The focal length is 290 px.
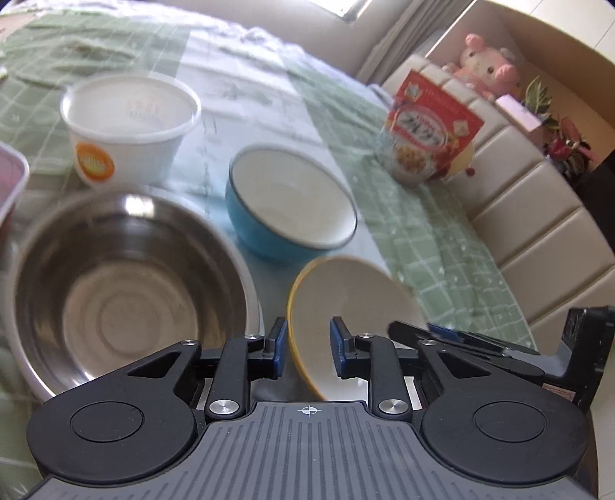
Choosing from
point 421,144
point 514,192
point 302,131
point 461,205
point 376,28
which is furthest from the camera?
point 376,28

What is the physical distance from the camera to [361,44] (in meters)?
1.761

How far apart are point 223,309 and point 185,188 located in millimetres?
160

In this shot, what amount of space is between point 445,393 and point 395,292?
17.5 cm

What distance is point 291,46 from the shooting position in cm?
107.1

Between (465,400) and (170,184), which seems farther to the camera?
(170,184)

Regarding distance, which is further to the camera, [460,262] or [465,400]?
[460,262]

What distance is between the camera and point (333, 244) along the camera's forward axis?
0.259m

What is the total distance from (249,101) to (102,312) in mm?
473

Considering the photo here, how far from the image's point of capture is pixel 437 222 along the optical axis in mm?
606

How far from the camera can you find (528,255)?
2.068 feet

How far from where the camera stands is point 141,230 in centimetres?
20.8

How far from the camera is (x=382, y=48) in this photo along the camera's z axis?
170.9cm

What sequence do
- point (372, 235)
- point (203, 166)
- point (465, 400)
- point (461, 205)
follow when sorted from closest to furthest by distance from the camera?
point (465, 400) → point (203, 166) → point (372, 235) → point (461, 205)

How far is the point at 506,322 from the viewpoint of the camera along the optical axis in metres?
0.536

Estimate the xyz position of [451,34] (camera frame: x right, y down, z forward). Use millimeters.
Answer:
(758, -1164, 1048)

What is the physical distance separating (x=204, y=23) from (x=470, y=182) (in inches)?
43.84

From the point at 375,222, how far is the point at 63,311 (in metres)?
0.431

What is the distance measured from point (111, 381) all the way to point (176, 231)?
0.549ft

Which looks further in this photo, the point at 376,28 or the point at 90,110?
the point at 376,28

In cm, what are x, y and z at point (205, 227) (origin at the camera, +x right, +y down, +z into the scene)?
(-7.8, -2.0, 20.9)

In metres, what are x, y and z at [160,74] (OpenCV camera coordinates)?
(-0.274, -0.335, 0.409)

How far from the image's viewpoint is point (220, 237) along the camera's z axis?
0.211 metres
